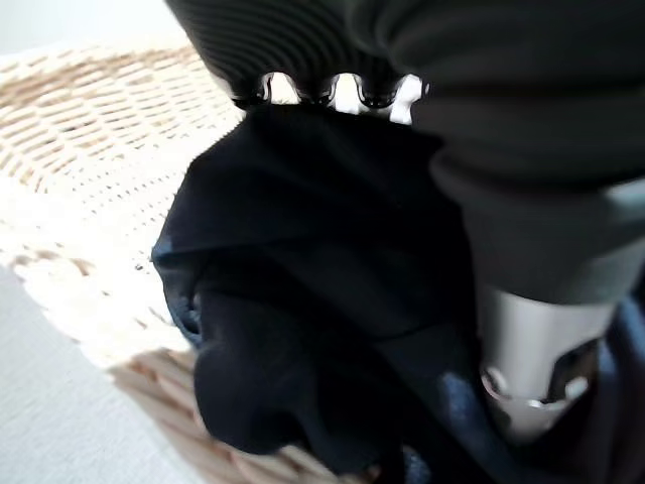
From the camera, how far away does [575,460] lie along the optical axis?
10.5cm

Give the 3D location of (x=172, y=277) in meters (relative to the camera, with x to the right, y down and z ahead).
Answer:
(-0.055, 0.006, 0.111)

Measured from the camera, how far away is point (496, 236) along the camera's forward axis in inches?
2.58

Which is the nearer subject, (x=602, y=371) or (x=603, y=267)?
(x=603, y=267)

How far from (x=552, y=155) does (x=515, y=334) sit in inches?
1.76

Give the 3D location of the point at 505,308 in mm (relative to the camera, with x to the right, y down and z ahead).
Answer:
(42, 12, 76)

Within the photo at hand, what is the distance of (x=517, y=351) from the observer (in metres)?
0.081

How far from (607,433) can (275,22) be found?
0.520 feet

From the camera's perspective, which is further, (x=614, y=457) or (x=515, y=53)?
(x=614, y=457)

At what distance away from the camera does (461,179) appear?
0.211ft

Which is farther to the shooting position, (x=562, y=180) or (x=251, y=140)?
(x=251, y=140)

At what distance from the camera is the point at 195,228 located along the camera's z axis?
107mm

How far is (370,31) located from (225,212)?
0.221ft

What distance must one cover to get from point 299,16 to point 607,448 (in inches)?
6.24

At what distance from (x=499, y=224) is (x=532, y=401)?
2.30 inches

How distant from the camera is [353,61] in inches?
3.61

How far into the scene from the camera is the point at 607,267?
2.43 inches

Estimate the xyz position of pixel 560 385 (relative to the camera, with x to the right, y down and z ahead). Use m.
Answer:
(0.062, 0.034, 0.085)

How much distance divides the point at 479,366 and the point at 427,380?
1.6cm

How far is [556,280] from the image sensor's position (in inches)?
2.59

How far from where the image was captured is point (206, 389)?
96 millimetres
